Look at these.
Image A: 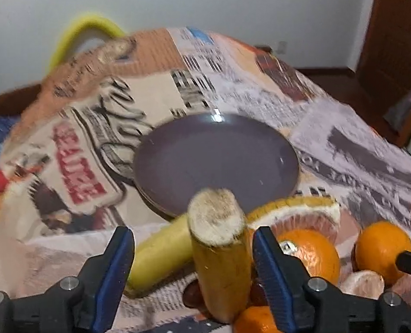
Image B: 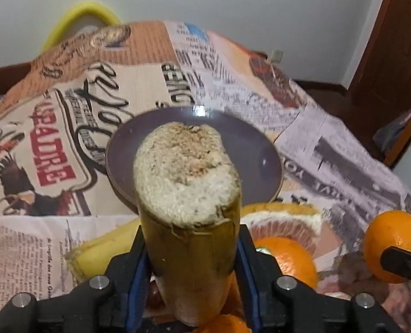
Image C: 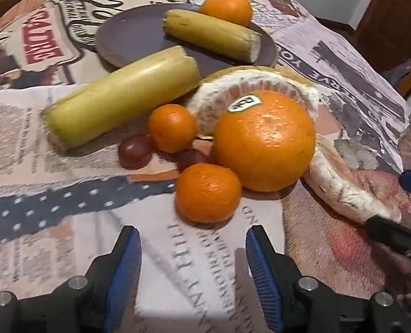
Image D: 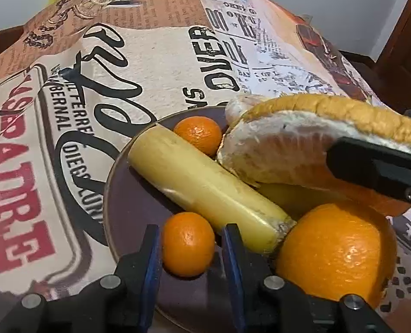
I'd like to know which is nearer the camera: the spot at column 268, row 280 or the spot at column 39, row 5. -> The spot at column 268, row 280.
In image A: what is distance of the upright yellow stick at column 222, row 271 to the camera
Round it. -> ~14 centimetres.
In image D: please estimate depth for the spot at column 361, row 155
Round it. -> ~9 centimetres.
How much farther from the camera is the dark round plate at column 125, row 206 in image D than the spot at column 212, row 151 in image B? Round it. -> 8 centimetres.
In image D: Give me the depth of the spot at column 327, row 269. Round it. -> ~9 centimetres.
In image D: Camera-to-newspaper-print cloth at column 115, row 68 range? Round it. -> ~26 centimetres.
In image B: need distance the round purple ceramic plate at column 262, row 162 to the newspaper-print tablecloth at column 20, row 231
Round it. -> ~26 centimetres.
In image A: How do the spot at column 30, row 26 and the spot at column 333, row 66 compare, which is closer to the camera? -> The spot at column 30, row 26.
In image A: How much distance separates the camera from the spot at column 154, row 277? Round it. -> ~18 centimetres.
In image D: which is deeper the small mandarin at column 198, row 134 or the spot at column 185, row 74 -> The spot at column 185, row 74.
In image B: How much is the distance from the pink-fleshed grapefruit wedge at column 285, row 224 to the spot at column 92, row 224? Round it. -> ~16 centimetres.
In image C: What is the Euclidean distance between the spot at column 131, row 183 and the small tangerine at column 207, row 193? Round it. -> ~5 centimetres.
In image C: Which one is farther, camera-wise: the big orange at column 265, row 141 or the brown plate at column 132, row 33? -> The brown plate.
